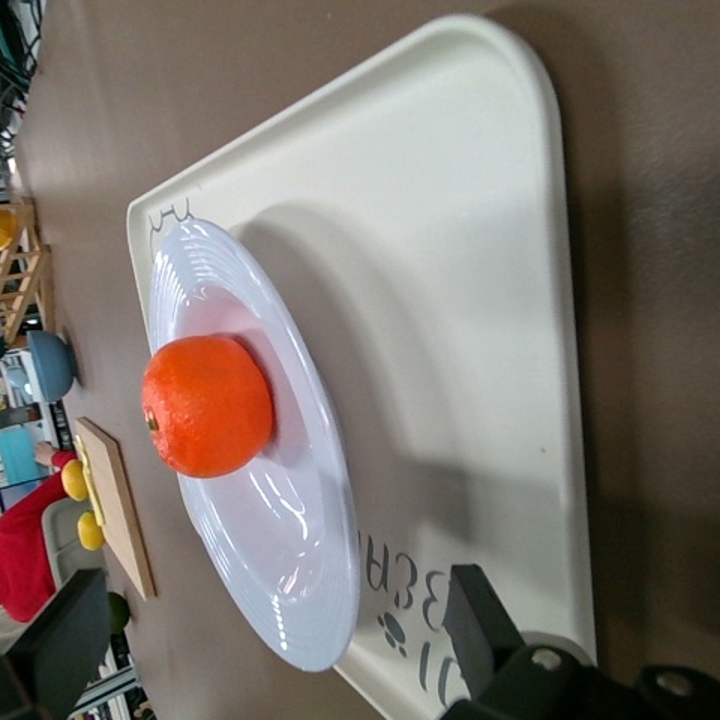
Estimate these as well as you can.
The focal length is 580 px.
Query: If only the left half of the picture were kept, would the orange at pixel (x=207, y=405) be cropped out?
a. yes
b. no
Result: b. no
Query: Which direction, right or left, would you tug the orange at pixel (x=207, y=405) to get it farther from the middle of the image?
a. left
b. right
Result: a. left
